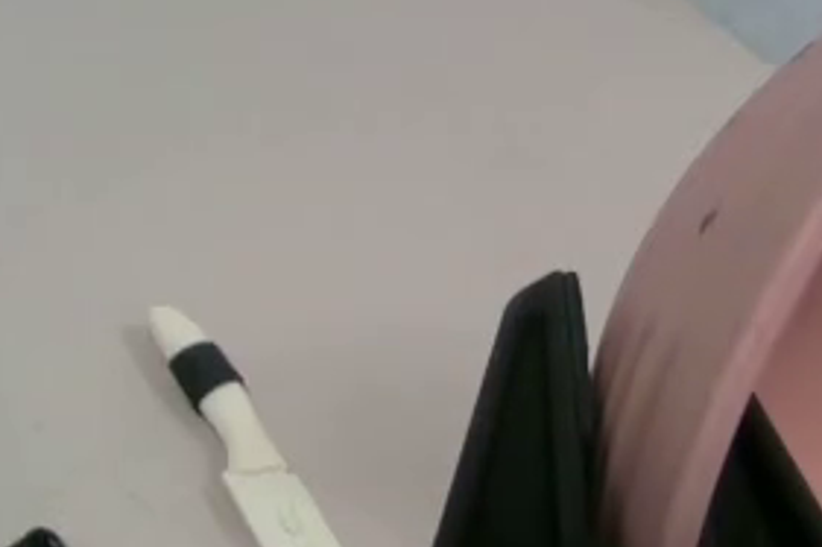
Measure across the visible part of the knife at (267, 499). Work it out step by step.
Actual span ~ 2.8 cm
Opposite edges: (240, 516), (300, 480)
Span in the image = sqrt((300 - 240)**2 + (516 - 480)**2) = 70 px
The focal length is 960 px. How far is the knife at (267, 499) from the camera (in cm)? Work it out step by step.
Distance = focal length * actual span / span in the image = 960 * 2.8 / 70 = 38.4 cm
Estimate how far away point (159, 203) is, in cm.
50.3
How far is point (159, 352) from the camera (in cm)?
42.9
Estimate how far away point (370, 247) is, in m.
0.526
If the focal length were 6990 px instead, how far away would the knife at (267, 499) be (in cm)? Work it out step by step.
Distance = focal length * actual span / span in the image = 6990 * 2.8 / 70 = 279.6 cm
